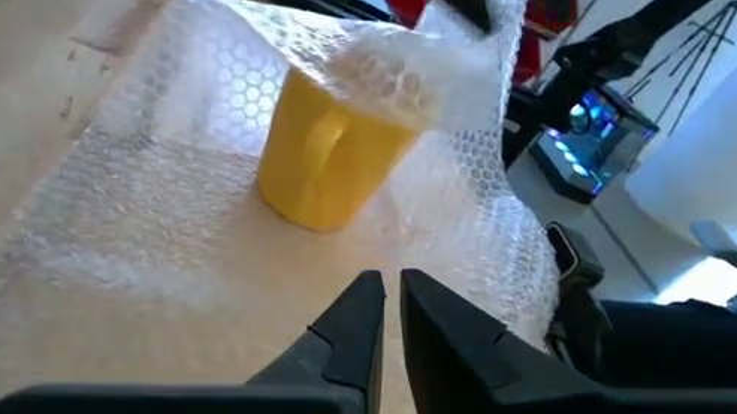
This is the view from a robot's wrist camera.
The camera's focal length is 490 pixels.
Looking through the camera, the yellow mug seen at (331, 148) is about 26.1 centimeters away.
Relative to the surface at (573, 335), the surface at (731, 6) is further back by 283.0 centimeters.
From the surface at (301, 90) to the yellow mug seen at (331, 148) it is 3.5 centimeters.
Seen from the camera, the surface at (301, 90) lies at a depth of 25.7 centimeters.
The actual distance between the surface at (428, 44) and the surface at (230, 378) is close to 17.5 centimeters.
Taking depth into account, the surface at (24, 274) and the surface at (573, 335) are 31.2 centimeters apart.
Between the surface at (115, 5) and the surface at (731, 6), the distance is 384.2 centimeters.
